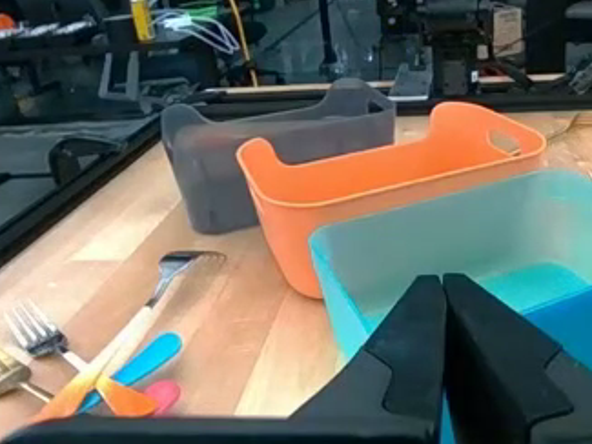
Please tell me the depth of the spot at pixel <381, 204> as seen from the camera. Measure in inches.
14.0
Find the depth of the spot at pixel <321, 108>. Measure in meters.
0.550
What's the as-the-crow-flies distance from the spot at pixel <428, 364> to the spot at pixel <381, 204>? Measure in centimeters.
29.1
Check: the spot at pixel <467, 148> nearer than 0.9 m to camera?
Yes
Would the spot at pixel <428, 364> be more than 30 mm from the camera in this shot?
Yes
